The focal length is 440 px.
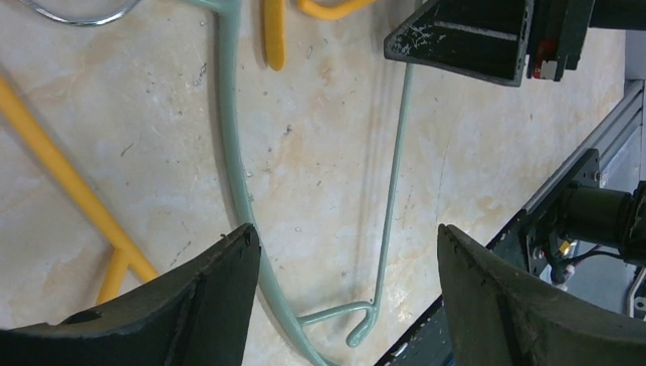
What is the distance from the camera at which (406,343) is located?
13.12 inches

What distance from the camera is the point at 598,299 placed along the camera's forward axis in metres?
0.644

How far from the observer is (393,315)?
31.8cm

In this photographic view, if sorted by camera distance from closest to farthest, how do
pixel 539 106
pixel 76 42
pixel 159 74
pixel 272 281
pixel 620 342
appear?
pixel 620 342
pixel 76 42
pixel 159 74
pixel 272 281
pixel 539 106

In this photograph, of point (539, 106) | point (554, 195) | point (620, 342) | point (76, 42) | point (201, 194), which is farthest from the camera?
point (554, 195)

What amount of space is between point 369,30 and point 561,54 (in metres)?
0.108

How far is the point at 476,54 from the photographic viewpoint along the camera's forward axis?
0.224 metres

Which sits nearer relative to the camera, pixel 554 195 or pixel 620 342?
pixel 620 342

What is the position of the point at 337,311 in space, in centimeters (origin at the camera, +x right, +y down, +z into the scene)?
(0.9, 8.0, 27.3)

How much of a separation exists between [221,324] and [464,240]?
0.069 metres

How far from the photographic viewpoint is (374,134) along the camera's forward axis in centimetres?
27.2

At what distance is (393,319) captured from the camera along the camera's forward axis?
0.319 metres

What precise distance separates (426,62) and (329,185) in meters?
0.089

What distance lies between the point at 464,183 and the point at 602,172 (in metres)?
0.339

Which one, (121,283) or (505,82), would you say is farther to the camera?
(505,82)

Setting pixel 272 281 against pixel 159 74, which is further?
pixel 272 281

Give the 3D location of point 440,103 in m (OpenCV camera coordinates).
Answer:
(0.086, -0.058, 0.312)

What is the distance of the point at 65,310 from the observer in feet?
0.577

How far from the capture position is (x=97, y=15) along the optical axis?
0.543 feet

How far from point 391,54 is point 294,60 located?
0.060 m

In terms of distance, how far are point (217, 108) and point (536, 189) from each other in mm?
371

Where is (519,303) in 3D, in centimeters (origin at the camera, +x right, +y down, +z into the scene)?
(3.7, 2.3, 8.0)

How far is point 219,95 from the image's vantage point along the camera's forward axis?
202 mm
